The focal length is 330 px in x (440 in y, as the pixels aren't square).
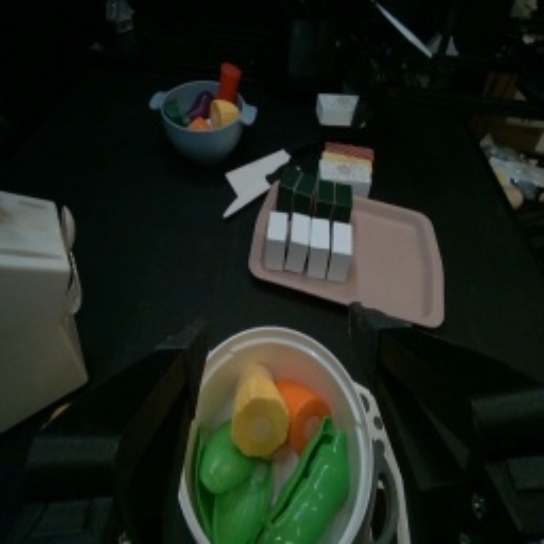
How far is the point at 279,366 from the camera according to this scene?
0.302 m

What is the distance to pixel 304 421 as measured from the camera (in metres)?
0.281

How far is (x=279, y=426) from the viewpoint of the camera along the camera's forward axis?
0.265m
